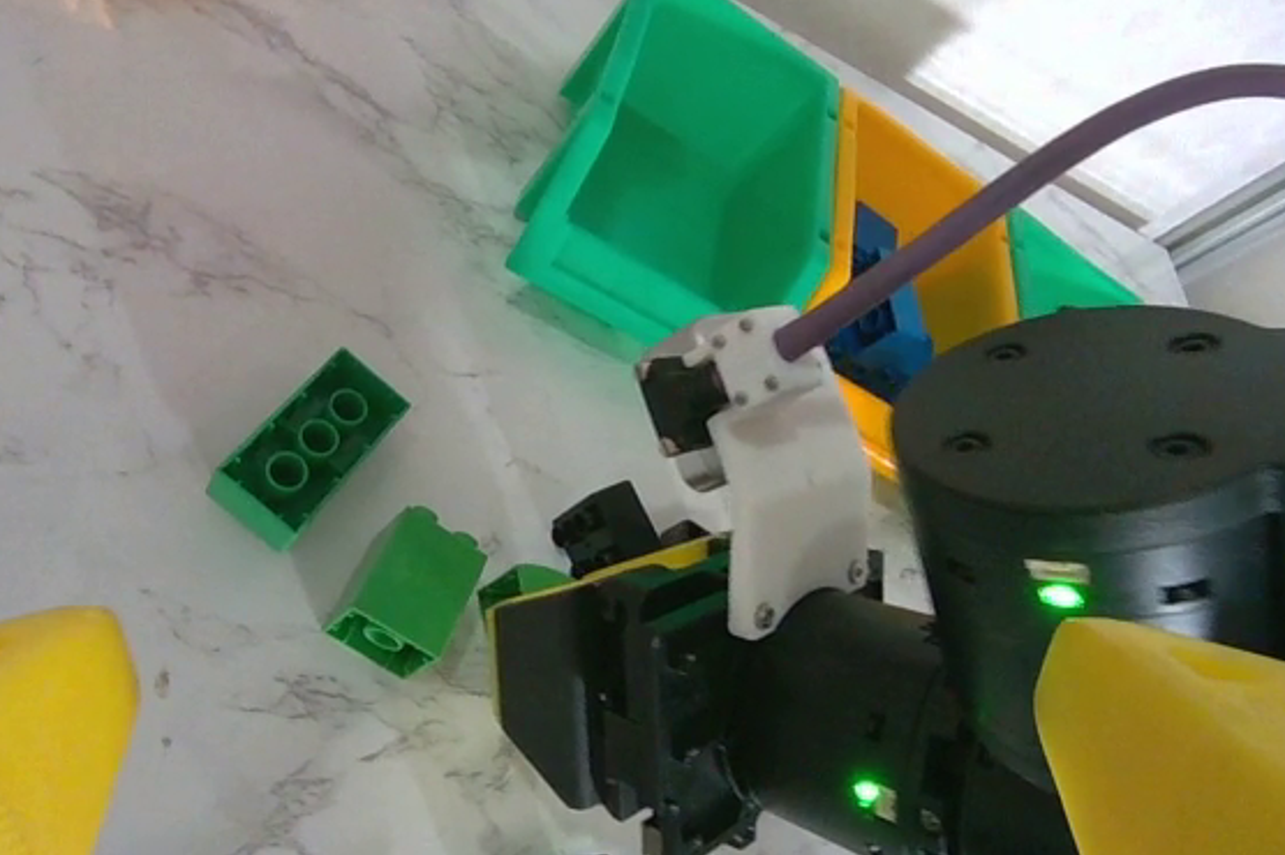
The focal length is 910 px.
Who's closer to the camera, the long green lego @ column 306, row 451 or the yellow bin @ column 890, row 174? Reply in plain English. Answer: Checking the long green lego @ column 306, row 451 against the yellow bin @ column 890, row 174, the one with less depth is the long green lego.
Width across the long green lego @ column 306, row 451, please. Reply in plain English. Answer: A gripper closing on the long green lego @ column 306, row 451 needs an opening of about 3.2 cm.
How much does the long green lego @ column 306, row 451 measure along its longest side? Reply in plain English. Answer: The true length of the long green lego @ column 306, row 451, not its pixel size, is 6.6 cm.
